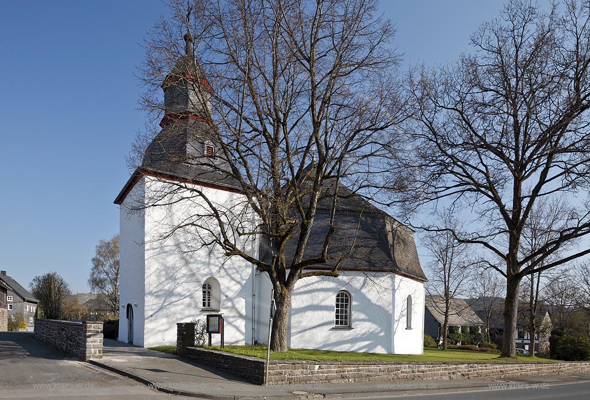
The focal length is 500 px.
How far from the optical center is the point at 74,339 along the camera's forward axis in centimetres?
1755

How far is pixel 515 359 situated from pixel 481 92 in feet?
41.9

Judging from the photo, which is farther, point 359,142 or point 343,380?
point 359,142

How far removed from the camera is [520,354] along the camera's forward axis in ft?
174

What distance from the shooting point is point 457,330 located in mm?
63500

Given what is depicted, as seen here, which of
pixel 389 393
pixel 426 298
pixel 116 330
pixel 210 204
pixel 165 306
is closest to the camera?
pixel 389 393

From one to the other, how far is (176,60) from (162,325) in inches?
482

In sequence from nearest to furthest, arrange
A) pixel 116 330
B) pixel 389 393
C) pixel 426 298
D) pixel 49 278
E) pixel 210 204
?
pixel 389 393 → pixel 210 204 → pixel 116 330 → pixel 49 278 → pixel 426 298

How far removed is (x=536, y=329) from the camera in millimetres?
57781

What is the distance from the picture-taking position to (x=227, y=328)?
2498cm

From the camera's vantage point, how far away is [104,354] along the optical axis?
1809cm

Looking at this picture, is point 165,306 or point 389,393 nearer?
point 389,393

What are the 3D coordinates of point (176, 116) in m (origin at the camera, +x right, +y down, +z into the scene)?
(-4.37, -3.07, 18.41)

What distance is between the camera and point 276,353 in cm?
1683

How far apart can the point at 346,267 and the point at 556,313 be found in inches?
2149

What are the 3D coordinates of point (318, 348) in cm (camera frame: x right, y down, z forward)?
(116, 718, 2412)

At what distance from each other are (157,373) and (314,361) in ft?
15.2

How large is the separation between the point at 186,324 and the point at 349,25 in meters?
12.5

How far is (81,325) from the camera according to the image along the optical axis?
16.7 metres

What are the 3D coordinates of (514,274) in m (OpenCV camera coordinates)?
(10.74, 3.62, 24.38)

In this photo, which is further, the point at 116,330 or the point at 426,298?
the point at 426,298

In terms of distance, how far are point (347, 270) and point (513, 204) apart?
8801 millimetres

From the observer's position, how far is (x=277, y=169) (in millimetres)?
17578
